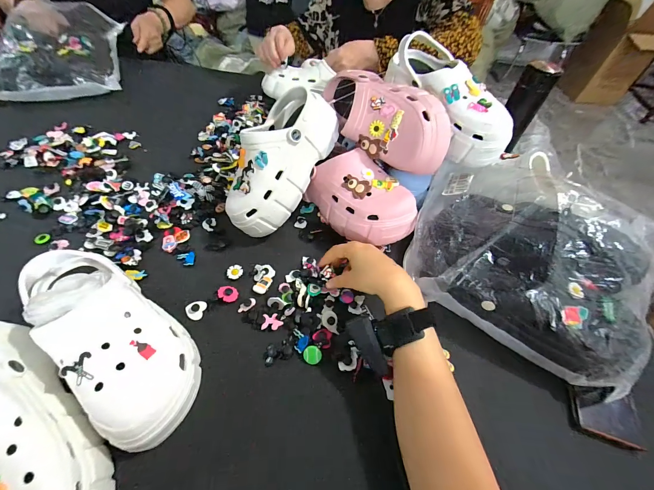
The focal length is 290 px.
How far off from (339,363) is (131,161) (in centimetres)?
58.2

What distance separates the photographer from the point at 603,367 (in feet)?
1.111

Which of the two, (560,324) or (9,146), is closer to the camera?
(560,324)

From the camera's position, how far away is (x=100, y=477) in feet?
0.884

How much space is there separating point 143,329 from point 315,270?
23.4 centimetres

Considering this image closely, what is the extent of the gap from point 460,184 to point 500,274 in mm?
173

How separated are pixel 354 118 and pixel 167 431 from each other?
47.0 cm

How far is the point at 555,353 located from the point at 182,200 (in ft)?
1.998

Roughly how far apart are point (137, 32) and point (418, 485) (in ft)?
3.878

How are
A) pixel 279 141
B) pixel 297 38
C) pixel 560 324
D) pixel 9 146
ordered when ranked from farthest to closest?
pixel 297 38, pixel 9 146, pixel 279 141, pixel 560 324

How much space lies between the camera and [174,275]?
44.1 cm

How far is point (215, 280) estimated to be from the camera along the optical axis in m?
0.438

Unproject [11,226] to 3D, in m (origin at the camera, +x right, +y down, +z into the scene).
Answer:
(-0.544, -0.033, 0.492)

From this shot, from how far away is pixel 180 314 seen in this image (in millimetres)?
400

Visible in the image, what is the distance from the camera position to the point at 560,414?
361 mm

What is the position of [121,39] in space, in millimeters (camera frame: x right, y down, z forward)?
(-642, -642, 892)

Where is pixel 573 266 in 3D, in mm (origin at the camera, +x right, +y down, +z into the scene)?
(298, 27, 346)

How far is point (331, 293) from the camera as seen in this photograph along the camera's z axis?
1.413 feet

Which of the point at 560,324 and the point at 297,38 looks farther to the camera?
the point at 297,38

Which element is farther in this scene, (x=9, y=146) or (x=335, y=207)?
(x=9, y=146)

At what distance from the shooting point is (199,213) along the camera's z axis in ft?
1.693

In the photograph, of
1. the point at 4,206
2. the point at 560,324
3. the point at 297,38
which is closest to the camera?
the point at 560,324

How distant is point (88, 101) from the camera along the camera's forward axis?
0.705 meters
